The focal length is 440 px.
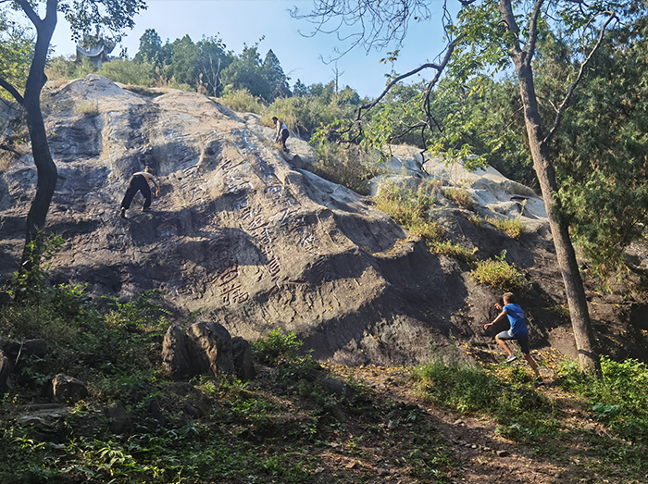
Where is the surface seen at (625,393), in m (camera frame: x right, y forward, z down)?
(4.65, 6.71, 2.34)

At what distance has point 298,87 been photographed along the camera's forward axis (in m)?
45.2

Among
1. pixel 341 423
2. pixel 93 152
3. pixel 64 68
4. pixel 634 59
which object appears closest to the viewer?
pixel 341 423

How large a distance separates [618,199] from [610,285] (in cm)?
419

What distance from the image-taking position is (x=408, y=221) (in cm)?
1324

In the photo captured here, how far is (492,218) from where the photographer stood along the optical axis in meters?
14.6

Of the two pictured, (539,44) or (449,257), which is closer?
(539,44)

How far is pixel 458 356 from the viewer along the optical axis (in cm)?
898

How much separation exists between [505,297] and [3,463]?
774 centimetres

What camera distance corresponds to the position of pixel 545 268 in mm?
12727

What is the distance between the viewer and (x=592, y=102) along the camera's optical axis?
28.5 ft

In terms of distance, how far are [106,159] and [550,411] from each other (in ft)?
44.1

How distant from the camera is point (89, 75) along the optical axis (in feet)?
58.0

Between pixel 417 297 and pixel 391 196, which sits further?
pixel 391 196

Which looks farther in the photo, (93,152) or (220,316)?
(93,152)

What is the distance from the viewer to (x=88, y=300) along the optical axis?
9.32 meters

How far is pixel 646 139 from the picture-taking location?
784cm

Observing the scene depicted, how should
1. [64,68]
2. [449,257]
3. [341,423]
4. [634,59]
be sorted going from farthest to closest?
[64,68] > [449,257] > [634,59] > [341,423]

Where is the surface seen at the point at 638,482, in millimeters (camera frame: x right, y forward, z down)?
(3261, 4516, 2497)

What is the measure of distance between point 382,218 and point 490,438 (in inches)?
309

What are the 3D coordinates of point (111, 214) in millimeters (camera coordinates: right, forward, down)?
(-5785, 11852, -756)

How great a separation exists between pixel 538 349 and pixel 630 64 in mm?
6212

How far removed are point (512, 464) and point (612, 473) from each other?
1.01 m
